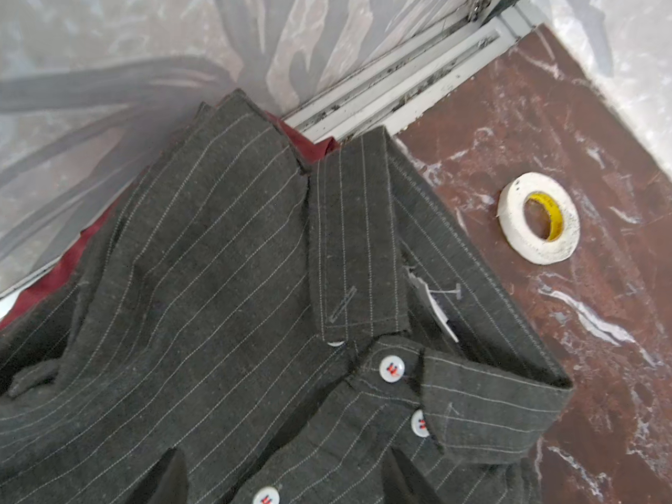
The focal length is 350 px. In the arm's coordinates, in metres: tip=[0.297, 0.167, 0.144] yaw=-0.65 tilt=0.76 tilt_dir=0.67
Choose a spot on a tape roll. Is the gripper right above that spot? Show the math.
Tape roll: at (538, 216)
Where the gripper would land: (246, 431)
Error right in the picture: about 0.260 m
Error up in the picture: about 0.146 m
Picture right, in the arm's axes = (cos(yaw), sin(yaw)) = (cos(-0.65), sin(-0.65)) = (0.796, -0.605)
Picture up, in the arm's axes = (-sin(yaw), cos(yaw)) = (0.605, 0.796)
Move = error right * picture right + error up * picture up = 0.260 * (0.796, -0.605) + 0.146 * (0.605, 0.796) = (0.295, -0.041) m
New position = tip + move = (0.297, 0.167) + (0.295, -0.041) = (0.592, 0.126) m
Distance to move = sqrt(0.295^2 + (-0.041)^2) = 0.298 m
Lined up (within 0.02 m)? 0.298 >= 0.02, so no
